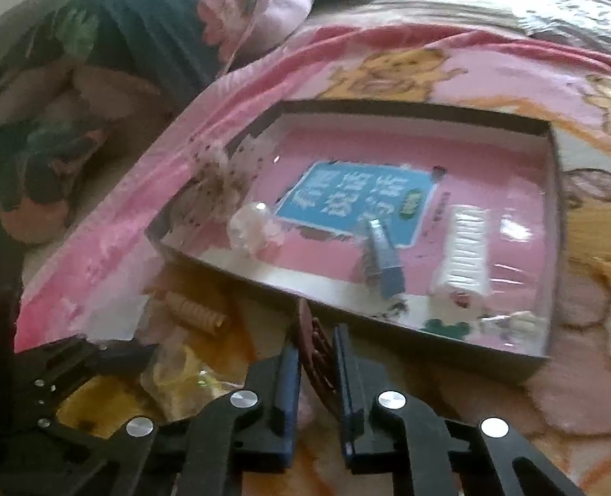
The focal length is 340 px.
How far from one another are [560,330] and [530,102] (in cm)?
30.0

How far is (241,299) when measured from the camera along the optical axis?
23.7 cm

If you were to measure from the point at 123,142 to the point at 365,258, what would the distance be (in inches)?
21.56

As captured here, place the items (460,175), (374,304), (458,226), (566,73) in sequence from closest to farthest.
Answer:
(458,226) < (374,304) < (460,175) < (566,73)

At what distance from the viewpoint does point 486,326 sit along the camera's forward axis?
0.568ft

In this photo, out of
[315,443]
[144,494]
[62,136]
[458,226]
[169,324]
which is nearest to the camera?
[144,494]

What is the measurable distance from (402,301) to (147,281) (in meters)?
0.22

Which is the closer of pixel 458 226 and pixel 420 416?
pixel 420 416

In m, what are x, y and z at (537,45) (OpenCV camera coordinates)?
(0.393, -0.349, 0.393)

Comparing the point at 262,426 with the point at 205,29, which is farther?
the point at 205,29

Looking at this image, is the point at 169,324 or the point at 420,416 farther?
the point at 169,324

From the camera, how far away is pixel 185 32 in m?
0.43

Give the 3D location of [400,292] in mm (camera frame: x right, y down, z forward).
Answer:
(58, 27, 200)

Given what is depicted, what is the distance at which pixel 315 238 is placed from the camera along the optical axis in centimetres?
25.7

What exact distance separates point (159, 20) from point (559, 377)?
62.2 centimetres

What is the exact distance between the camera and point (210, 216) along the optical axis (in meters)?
0.29

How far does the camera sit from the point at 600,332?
0.471ft

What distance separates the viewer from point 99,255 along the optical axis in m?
0.34

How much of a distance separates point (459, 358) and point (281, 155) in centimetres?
27.6

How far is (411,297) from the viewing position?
0.660 feet

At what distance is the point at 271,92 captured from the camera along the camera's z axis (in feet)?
1.58

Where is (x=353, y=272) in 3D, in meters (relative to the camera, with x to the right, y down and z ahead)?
(0.033, 0.016, 0.227)

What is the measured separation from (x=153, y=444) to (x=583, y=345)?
218mm
